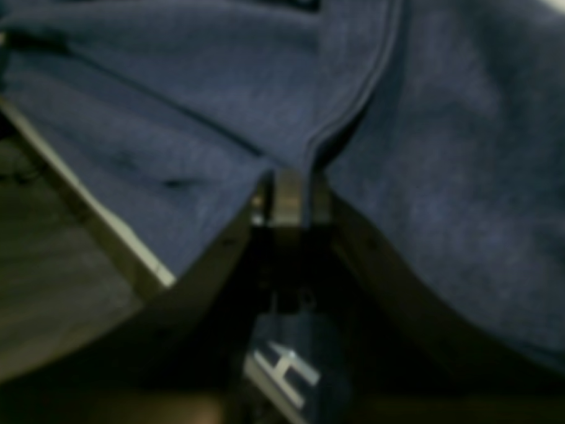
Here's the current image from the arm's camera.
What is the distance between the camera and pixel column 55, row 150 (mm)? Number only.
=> 305
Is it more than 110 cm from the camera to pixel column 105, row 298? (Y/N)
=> Y
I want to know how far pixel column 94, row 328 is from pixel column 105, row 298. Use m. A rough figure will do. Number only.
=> 0.22
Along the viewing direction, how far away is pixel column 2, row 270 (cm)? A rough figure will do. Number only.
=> 190
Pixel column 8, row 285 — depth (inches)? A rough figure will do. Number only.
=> 72
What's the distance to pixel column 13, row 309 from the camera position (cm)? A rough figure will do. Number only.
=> 170
